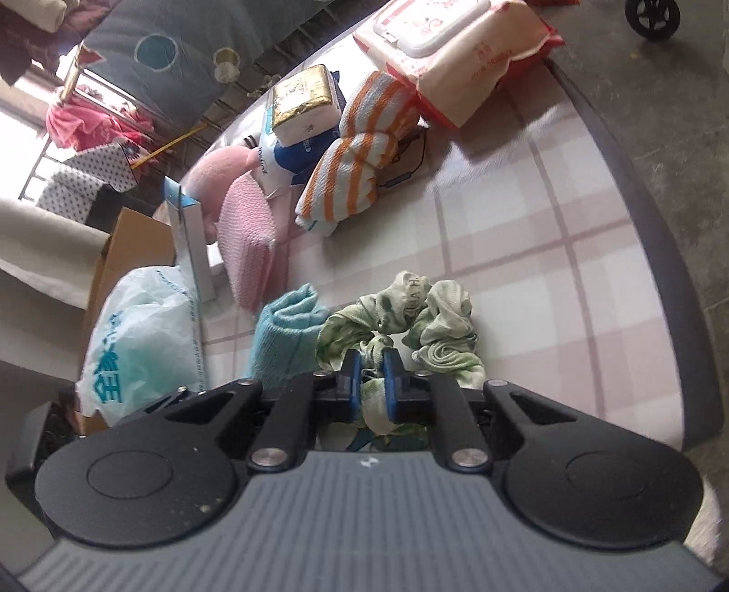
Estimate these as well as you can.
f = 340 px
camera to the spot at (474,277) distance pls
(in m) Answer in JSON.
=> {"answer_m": 0.188}
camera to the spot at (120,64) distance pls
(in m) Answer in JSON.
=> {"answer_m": 1.056}
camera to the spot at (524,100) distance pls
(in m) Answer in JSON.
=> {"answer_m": 0.198}
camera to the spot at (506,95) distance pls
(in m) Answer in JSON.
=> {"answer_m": 0.207}
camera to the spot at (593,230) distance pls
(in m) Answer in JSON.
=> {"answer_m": 0.151}
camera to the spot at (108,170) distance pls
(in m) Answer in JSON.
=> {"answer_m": 1.074}
